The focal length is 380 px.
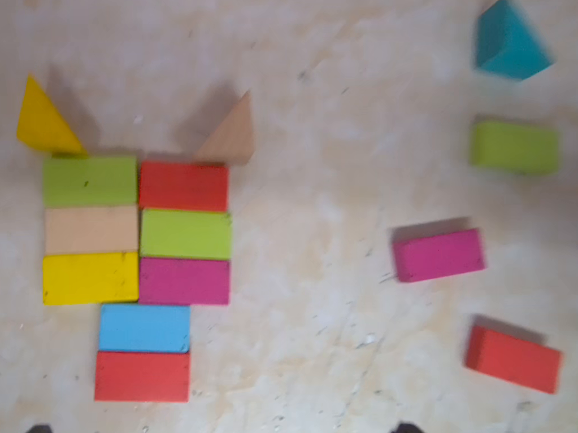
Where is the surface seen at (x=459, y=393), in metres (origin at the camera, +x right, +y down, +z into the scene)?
(0.119, 0.121, 0.300)

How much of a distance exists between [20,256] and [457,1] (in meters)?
0.373

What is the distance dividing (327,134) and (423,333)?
153 mm

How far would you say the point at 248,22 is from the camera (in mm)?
288

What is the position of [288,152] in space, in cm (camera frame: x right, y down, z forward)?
(-0.3, -4.3, 28.5)

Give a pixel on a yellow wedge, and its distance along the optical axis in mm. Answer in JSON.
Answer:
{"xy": [46, 123], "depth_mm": 215}

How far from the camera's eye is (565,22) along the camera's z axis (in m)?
0.357

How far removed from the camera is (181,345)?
0.239 metres

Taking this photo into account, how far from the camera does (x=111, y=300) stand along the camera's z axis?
0.229 meters

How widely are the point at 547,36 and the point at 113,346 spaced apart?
397 millimetres

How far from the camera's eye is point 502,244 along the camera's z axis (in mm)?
322

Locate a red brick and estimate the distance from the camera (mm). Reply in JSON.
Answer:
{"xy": [142, 375], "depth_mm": 230}

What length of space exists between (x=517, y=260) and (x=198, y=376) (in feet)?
0.825

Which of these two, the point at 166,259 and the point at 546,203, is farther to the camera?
the point at 546,203

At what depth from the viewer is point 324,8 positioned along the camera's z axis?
30.5 cm

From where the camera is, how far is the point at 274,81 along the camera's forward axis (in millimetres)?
288

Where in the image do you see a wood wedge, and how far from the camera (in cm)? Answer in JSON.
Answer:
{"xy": [229, 135], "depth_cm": 24.6}

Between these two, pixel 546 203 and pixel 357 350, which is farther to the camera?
pixel 546 203

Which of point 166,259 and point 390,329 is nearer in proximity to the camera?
point 166,259

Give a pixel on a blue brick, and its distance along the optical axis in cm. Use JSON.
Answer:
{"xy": [144, 327], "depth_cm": 23.4}

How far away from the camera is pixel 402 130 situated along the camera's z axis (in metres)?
0.310
